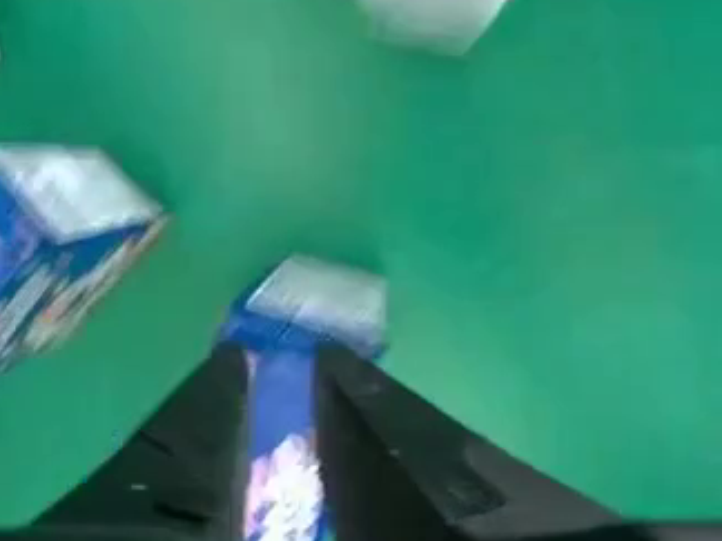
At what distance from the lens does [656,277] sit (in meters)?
0.284

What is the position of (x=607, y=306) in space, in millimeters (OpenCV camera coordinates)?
(88, 13, 286)

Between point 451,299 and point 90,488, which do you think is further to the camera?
point 451,299

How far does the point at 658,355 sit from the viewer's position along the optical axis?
28.8cm

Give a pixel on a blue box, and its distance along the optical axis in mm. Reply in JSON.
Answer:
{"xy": [284, 426], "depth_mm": 165}

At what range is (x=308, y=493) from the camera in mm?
171

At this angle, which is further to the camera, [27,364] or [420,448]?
[27,364]

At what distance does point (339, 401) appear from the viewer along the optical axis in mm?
86

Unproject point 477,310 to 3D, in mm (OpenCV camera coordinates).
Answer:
(43, 15, 289)

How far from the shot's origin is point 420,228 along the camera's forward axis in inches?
11.24

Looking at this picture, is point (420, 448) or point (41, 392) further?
point (41, 392)

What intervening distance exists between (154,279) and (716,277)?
0.686ft

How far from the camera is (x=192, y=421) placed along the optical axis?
0.076 metres

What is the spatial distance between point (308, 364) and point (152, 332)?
14.9 centimetres

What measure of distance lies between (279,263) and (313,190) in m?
0.032

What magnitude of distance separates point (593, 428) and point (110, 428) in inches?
7.61

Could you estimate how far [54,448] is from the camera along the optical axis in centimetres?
30.3

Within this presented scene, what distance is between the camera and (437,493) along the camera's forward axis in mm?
65
